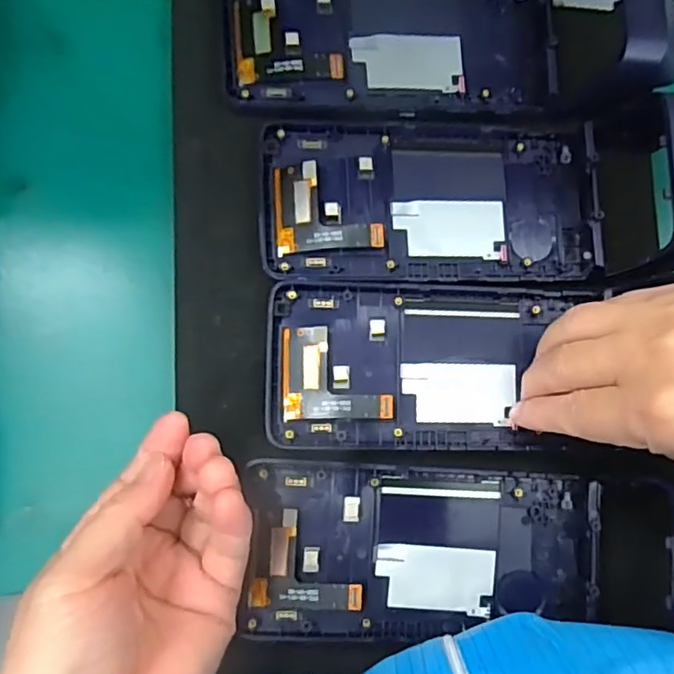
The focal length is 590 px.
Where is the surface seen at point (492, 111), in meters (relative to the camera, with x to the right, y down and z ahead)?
(0.083, -0.113, 0.316)

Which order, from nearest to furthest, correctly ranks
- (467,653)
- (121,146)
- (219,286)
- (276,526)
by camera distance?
1. (467,653)
2. (276,526)
3. (219,286)
4. (121,146)

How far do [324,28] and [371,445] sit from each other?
0.212 meters

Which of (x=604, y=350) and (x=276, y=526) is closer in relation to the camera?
(x=604, y=350)

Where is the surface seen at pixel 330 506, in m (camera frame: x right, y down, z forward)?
(-0.002, 0.080, 0.269)

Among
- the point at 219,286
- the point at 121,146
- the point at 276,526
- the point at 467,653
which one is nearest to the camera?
the point at 467,653

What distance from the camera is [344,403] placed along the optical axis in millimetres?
277

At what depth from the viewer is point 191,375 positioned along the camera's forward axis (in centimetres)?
29.4

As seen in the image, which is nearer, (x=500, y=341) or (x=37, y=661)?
(x=37, y=661)

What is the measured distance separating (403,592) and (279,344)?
0.130 meters

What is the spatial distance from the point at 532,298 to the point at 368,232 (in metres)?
0.087

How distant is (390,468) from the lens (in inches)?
10.65

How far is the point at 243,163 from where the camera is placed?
31.9 centimetres

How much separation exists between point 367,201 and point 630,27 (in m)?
0.146

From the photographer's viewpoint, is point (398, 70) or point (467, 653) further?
point (398, 70)

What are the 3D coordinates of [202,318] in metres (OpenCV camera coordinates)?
(-0.061, -0.006, 0.303)

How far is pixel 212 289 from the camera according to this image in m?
0.306

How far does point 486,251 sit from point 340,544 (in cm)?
16.1

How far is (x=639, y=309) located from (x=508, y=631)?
0.133m

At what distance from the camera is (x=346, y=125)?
1.044ft

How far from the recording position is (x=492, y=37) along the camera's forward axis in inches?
12.87

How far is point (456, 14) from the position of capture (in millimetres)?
332

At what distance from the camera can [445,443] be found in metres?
0.272
